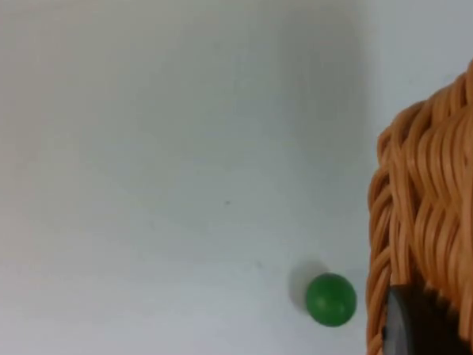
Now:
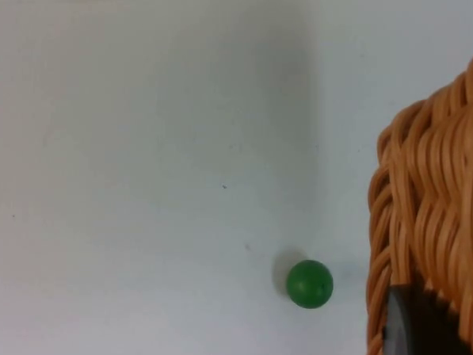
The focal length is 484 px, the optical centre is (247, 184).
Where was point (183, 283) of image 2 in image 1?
[192, 310]
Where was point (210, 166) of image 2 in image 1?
[212, 180]
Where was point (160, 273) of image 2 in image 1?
[166, 302]
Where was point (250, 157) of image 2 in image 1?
[257, 165]
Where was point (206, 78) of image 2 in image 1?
[201, 83]
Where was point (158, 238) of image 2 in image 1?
[161, 266]
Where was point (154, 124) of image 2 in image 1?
[147, 141]
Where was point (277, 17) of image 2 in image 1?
[277, 4]
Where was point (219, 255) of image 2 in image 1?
[229, 276]
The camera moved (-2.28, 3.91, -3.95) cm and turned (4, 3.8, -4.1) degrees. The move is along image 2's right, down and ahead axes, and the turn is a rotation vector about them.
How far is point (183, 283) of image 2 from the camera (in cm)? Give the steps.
Match in image 1: (192, 310)
Lens distortion: small
With the camera's turn undone = (192, 310) rotated by (-4, -3.8, 4.1) degrees = (147, 343)
Shift in y = 343 - 283 = 60 px
Pixels from centre = 343 - 184 = 159 px
Depth = (focal length · move down - pixels from centre · move ahead) / shift = (484 · 3.91 - 159 · (-3.95)) / 60 = (1892.44 - (-628.05)) / 60 = 2520.49 / 60 = 42.0 cm
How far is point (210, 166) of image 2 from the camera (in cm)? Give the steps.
Match in image 1: (212, 180)
Lens distortion: small
With the camera's turn undone = (212, 180) rotated by (-4, -3.8, 4.1) degrees = (179, 210)
Shift in y = 210 - 166 = 44 px
Pixels from centre = 210 - 184 = 26 px
Depth = (focal length · move down - pixels from centre · move ahead) / shift = (484 · 3.91 - 26 · (-3.95)) / 44 = (1892.44 - (-102.7)) / 44 = 1995.14 / 44 = 45.3 cm
